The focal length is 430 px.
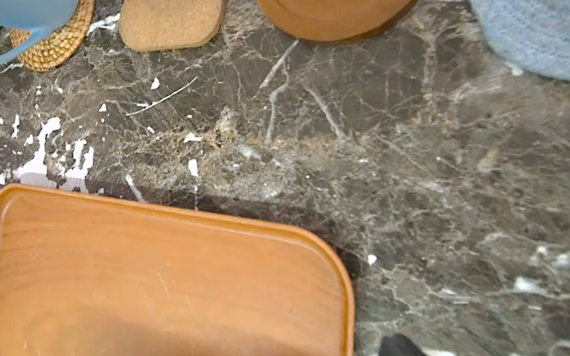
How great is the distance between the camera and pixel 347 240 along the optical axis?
0.873 feet

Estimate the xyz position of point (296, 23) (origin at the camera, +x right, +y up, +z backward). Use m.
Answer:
(0.006, 0.089, -0.265)

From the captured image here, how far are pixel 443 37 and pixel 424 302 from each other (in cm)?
13.2

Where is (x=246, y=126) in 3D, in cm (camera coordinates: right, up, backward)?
(-2.7, 3.2, -28.4)

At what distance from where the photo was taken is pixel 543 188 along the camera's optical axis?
0.243 meters

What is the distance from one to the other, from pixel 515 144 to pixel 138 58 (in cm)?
24.0

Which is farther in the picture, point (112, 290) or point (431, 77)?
point (112, 290)

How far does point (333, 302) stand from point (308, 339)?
25 mm

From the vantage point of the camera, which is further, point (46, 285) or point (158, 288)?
point (46, 285)

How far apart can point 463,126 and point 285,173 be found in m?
0.097

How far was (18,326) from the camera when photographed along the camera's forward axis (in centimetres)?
33.1

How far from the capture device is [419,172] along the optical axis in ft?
0.844

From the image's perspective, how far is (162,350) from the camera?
0.964 ft

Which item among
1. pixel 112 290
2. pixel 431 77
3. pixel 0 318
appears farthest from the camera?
pixel 0 318

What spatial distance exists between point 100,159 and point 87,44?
9.5 cm

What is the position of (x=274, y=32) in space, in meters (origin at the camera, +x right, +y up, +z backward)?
(-0.008, 0.090, -0.281)

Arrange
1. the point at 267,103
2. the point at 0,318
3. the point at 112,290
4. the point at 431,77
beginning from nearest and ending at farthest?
the point at 431,77, the point at 267,103, the point at 112,290, the point at 0,318

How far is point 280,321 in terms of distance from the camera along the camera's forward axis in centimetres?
27.2

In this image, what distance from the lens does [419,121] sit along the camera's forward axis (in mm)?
257

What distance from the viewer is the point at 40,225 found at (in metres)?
0.329

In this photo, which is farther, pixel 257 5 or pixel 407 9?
pixel 257 5

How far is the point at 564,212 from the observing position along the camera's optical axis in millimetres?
241

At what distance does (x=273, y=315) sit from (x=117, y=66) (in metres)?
0.204
